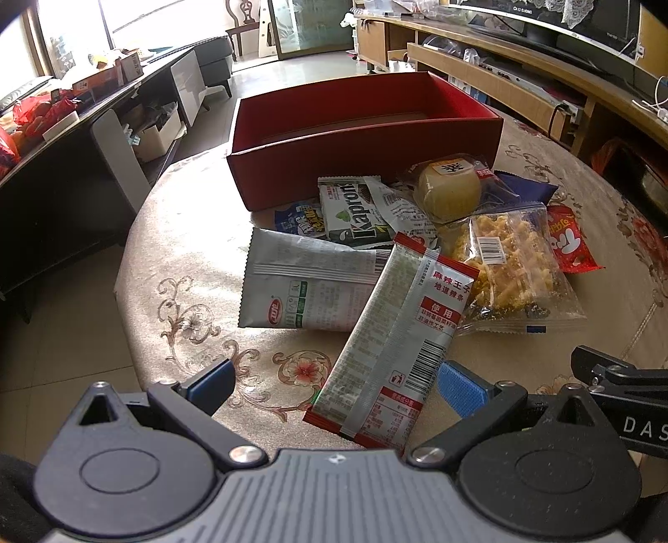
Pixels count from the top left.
Quick one: depth of the spot at pixel (380,69)? ~144.9 centimeters
Quick one: depth of the spot at pixel (159,108)? ~80.6 centimeters
Quick one: depth of the spot at pixel (203,262)? ~26.8 centimeters
Quick one: depth of the spot at pixel (198,313)? ~23.6 centimeters
Quick one: depth of the spot at pixel (272,487)? ~5.0 centimeters
Quick one: depth of the spot at pixel (116,230)? ~53.6 centimeters
How far away from the viewer does the spot at pixel (397,136) sit? ~26.2 centimeters
